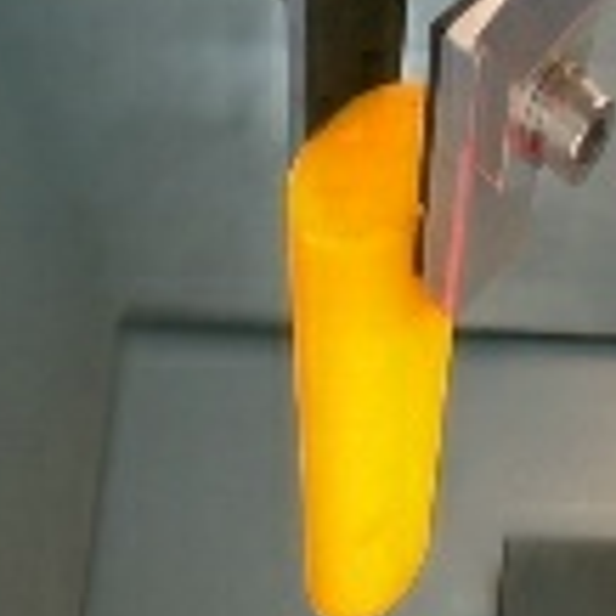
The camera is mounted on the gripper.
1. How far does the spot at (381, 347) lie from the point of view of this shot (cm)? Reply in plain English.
The spot at (381, 347) sits about 15.1 cm away.
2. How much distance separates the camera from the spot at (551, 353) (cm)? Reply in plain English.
Estimated at 52.5 cm.
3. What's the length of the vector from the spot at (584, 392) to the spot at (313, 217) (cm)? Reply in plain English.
About 41.1 cm.
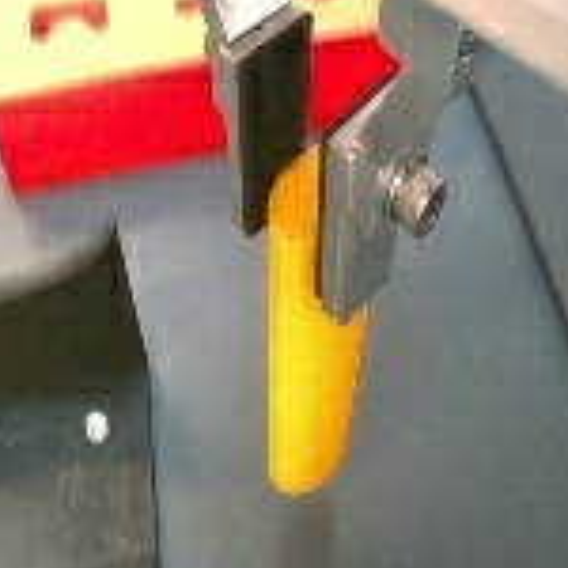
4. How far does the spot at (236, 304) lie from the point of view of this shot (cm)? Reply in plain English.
The spot at (236, 304) sits about 30.3 cm away.
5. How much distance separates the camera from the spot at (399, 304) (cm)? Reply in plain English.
Estimated at 30.4 cm.
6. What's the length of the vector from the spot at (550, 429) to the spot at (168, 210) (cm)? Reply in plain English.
About 21.5 cm.
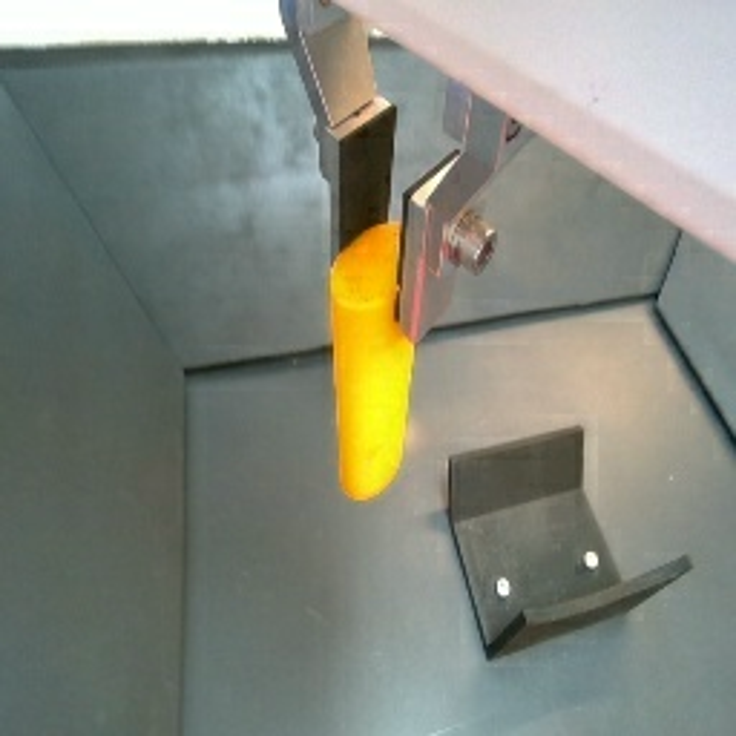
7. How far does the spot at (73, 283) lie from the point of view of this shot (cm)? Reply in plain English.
The spot at (73, 283) sits about 33.2 cm away.
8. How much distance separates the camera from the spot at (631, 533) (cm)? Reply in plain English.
Estimated at 37.1 cm.
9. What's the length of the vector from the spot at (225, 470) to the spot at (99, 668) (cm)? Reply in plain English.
About 13.8 cm.
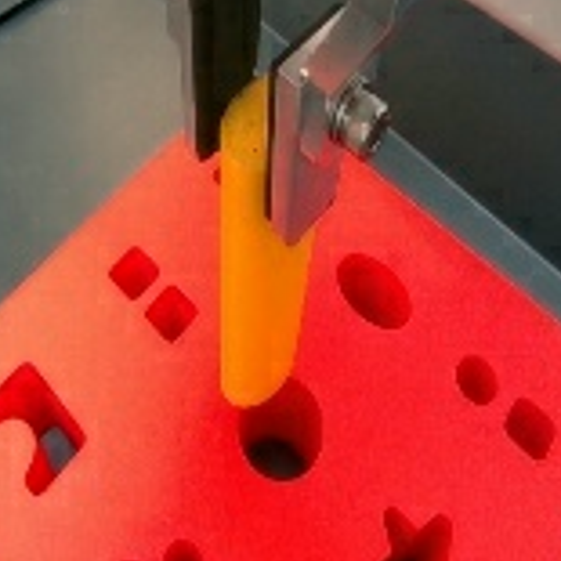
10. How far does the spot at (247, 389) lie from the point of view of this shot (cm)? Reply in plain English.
The spot at (247, 389) sits about 21.9 cm away.
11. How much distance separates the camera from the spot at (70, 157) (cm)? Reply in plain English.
Estimated at 35.2 cm.
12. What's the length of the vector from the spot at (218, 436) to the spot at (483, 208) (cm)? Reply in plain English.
About 21.6 cm.
